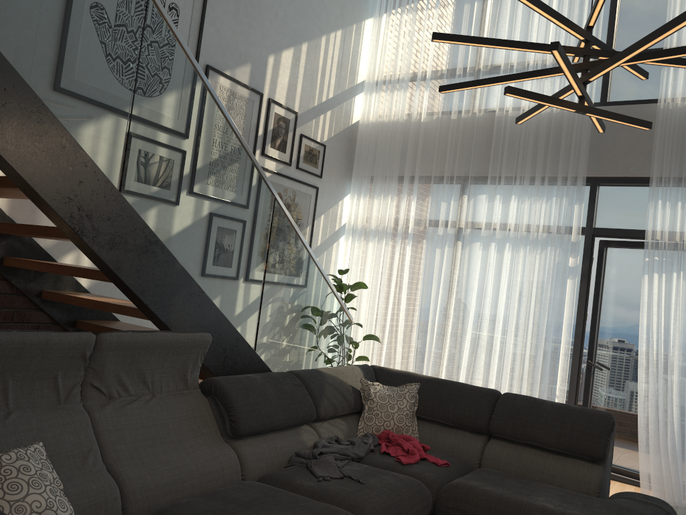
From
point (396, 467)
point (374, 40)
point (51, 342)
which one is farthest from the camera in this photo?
point (374, 40)

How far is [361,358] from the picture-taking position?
577 centimetres

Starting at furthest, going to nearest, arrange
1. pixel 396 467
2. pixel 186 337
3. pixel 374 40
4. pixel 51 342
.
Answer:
pixel 374 40, pixel 396 467, pixel 186 337, pixel 51 342

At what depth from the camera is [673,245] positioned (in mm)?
4560

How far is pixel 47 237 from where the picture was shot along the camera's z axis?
2.69 meters

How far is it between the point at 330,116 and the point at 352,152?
0.53m

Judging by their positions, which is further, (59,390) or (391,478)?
(391,478)

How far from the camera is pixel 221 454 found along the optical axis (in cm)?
265

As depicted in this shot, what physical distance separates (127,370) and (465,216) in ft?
12.2

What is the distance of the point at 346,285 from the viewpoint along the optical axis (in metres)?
5.79

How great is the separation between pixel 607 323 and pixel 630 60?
146 inches

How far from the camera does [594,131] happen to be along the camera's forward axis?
513 centimetres

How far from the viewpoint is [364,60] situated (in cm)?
635

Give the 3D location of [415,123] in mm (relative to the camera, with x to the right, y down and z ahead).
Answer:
(707, -1311, 5829)

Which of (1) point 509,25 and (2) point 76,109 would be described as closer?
(2) point 76,109

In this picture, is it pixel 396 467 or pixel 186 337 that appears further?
pixel 396 467

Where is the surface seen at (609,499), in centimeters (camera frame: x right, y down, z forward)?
(133, 121, 297)

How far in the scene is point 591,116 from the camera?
209cm

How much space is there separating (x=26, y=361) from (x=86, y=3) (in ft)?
4.70

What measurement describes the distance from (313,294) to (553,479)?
1778mm

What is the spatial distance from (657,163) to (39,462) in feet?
15.1

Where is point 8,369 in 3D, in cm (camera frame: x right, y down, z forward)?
(-118, 40, 209)

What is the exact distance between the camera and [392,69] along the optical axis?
20.1 ft
